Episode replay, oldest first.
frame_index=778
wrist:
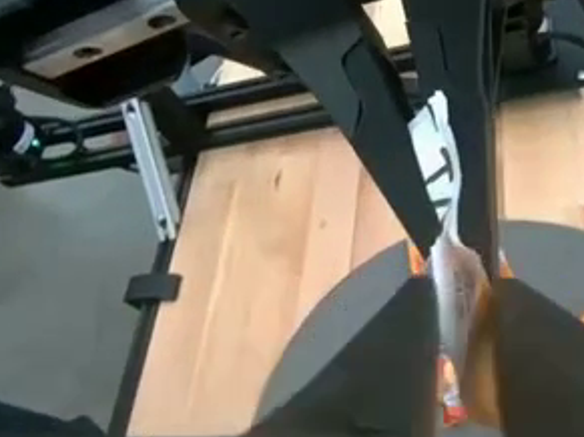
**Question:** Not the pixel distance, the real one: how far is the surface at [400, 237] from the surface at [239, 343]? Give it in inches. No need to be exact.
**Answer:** About 7 in.

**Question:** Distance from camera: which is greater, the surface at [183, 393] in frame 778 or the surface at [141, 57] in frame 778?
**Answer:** The surface at [183, 393] in frame 778, by depth.

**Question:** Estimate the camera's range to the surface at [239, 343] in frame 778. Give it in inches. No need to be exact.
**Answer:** Roughly 23 in.

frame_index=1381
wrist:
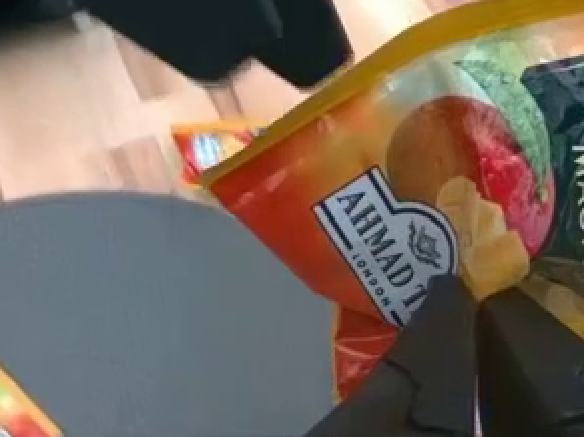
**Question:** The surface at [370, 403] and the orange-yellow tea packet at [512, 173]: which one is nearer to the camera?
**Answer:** Looks like the surface at [370, 403].

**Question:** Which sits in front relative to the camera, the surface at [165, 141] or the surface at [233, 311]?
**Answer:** The surface at [233, 311] is the nearer one.

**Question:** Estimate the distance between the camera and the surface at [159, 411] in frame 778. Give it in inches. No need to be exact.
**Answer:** Somewhere near 23 in.

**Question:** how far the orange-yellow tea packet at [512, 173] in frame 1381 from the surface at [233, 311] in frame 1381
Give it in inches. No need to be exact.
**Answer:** Looks like 11 in.

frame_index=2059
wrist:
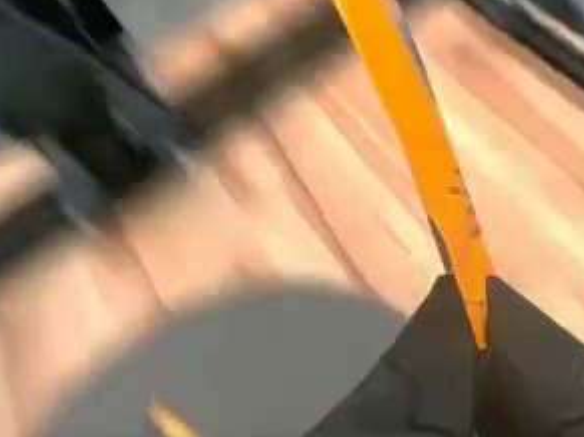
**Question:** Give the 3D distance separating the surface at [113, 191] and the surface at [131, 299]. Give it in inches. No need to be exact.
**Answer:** Roughly 5 in in a straight line.

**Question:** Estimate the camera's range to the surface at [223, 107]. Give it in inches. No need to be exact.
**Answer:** I'd estimate 26 in.

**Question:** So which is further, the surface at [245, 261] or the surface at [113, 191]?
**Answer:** It's the surface at [113, 191].

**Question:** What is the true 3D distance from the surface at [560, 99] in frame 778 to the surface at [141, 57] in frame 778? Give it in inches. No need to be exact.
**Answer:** It's about 18 in.

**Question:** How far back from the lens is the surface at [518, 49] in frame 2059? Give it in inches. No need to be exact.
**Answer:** Looks like 22 in.

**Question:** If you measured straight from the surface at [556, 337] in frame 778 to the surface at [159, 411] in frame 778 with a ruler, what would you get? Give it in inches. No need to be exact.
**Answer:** It comes to 22 in.

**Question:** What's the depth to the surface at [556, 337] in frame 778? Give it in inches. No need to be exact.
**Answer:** That's 3 in.

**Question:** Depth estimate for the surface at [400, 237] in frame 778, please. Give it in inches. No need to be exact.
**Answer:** 22 in or so.

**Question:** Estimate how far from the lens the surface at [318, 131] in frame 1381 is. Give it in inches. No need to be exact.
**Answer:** 4 in.

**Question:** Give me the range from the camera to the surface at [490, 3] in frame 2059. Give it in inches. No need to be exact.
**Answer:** Roughly 23 in from the viewpoint.

